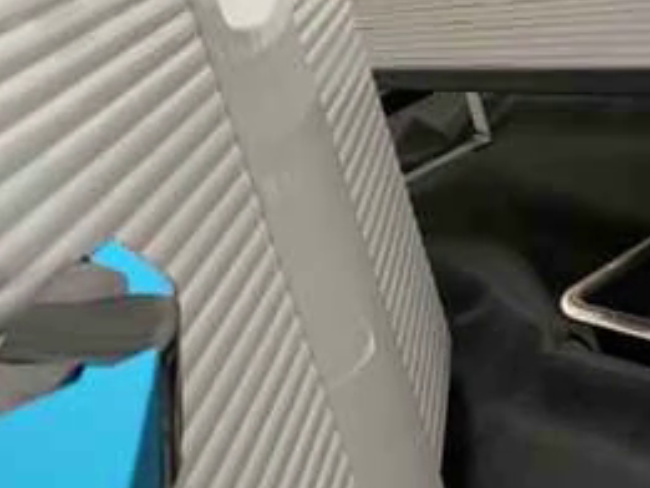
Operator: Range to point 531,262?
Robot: Approximately 66.0 cm.
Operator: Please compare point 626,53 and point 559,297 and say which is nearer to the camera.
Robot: Point 626,53.
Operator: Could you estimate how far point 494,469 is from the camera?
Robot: Approximately 49.0 cm.
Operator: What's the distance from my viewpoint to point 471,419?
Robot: Approximately 52.5 cm.
